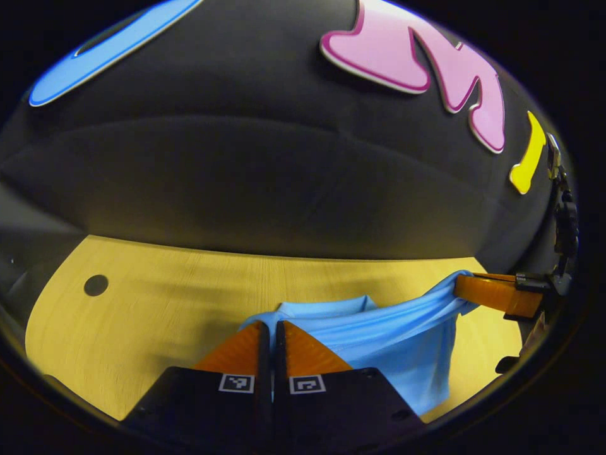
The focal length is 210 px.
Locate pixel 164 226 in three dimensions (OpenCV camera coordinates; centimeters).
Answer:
(-19.9, -0.3, 24.3)

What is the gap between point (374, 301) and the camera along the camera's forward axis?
0.30 meters

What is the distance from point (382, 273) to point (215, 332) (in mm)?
305

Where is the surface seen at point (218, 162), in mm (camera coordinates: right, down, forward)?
(-81, -73, 175)

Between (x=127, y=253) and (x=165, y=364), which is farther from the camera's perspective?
(x=127, y=253)

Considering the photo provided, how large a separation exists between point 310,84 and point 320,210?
0.533 ft

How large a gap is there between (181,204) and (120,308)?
0.19 metres

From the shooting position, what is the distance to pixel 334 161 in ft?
0.63

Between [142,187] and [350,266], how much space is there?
1.169ft

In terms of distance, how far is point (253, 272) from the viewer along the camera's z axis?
30.2 cm

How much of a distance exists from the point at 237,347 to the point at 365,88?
236 millimetres

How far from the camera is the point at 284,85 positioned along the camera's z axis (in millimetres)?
126

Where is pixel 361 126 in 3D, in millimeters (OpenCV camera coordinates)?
(58, -107, 163)

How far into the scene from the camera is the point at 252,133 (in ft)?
0.51

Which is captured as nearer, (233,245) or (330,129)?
(330,129)

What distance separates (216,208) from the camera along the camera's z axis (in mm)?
225

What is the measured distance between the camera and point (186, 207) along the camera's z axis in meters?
0.22

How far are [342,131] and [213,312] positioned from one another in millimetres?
277

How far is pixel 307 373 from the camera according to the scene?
0.07 m

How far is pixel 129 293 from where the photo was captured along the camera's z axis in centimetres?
19.5

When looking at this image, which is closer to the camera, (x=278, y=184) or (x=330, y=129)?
(x=330, y=129)
